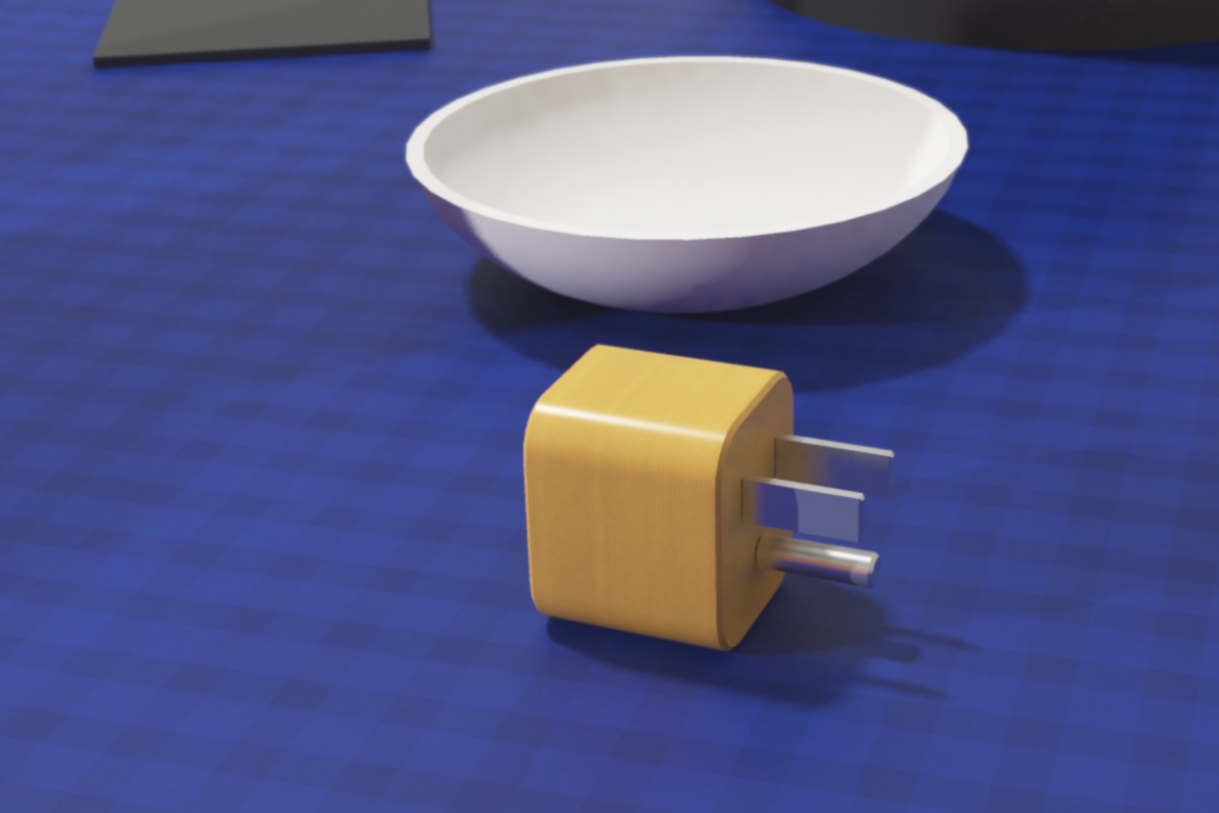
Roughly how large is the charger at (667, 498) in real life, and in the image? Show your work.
Real size: about 4.4 cm
Edges: (524, 477), (863, 527)
Size in the image = sqrt((863 - 524)^2 + (527 - 477)^2) = 343 px
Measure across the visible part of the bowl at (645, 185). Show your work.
Real size: about 9.2 cm
Edges: (419, 185), (949, 185)
Size in the image = 949 - 419 = 530 px
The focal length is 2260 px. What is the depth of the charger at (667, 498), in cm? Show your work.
Depth = focal length * real size / size in the image = 2260 * 4.4 / 343 = 29.0 cm
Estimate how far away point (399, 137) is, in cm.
49.6
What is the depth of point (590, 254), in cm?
37.3
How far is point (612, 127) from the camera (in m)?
0.454
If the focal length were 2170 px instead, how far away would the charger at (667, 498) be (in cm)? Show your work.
Depth = focal length * real size / size in the image = 2170 * 4.4 / 343 = 27.8 cm
